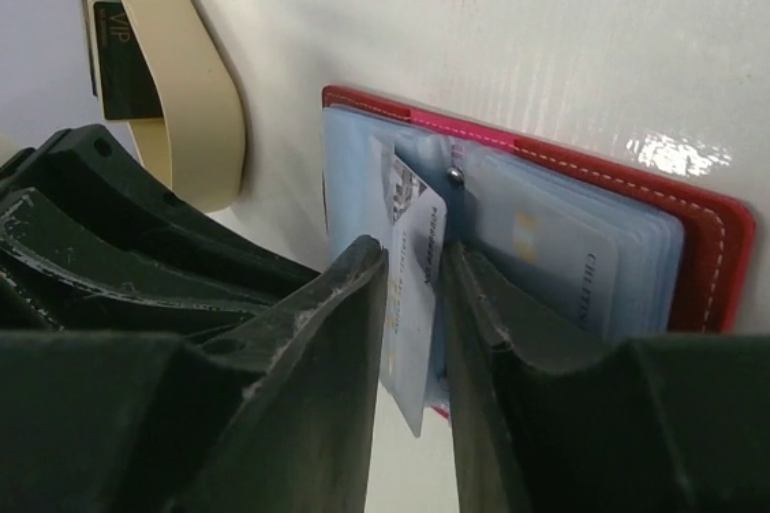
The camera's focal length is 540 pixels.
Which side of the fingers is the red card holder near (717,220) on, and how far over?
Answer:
Right: 5.5 cm
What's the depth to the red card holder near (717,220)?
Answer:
9.6 cm
